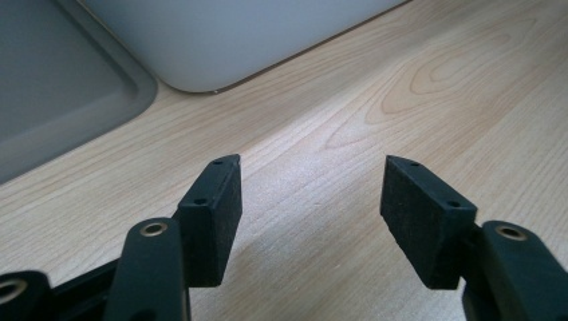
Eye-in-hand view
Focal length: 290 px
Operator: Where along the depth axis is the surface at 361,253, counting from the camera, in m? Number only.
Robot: 0.117
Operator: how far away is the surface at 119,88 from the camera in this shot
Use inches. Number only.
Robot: 6.4
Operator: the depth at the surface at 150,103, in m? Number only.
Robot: 0.160
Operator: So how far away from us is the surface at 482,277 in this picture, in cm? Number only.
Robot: 6.1
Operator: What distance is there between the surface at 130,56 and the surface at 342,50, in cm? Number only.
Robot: 13.9
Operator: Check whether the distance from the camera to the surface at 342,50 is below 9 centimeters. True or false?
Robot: False.
